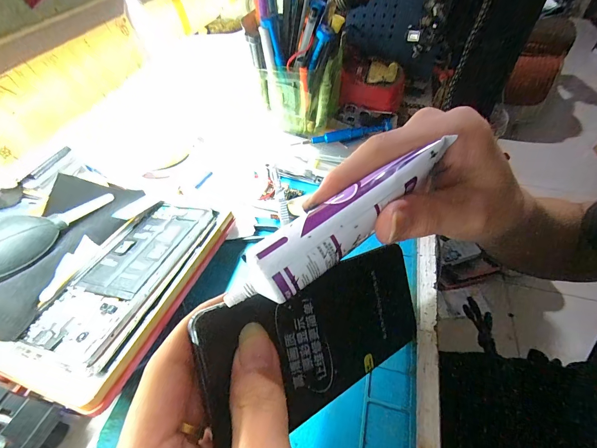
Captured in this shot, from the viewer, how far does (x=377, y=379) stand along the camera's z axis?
21.2 cm

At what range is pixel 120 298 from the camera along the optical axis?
219mm

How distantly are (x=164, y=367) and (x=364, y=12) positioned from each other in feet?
1.466

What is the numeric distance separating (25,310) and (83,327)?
48 mm

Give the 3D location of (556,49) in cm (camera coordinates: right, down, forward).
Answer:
(161.9, -109.5, 188.4)

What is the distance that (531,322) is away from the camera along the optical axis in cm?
104.6

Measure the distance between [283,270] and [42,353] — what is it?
0.605 ft

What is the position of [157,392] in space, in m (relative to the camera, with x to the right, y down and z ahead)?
(-0.053, 0.063, 0.113)

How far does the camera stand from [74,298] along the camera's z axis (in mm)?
228

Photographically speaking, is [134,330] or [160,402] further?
[134,330]

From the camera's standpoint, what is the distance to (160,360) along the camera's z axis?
122 millimetres

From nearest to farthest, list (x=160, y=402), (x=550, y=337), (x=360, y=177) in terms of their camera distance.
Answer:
(x=160, y=402)
(x=360, y=177)
(x=550, y=337)

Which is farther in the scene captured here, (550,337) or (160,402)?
(550,337)

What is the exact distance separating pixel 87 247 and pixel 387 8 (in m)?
0.441

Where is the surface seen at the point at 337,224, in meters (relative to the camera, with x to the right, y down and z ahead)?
(0.017, 0.000, 0.131)

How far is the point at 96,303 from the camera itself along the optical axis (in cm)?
22.0

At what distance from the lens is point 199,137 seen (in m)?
0.364

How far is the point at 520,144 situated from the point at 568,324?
1312 millimetres

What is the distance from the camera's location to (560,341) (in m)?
1.004

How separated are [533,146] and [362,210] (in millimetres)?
2321

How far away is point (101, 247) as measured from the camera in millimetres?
263

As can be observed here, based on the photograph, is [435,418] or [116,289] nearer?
[435,418]

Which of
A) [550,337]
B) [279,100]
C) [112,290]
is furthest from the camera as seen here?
[550,337]
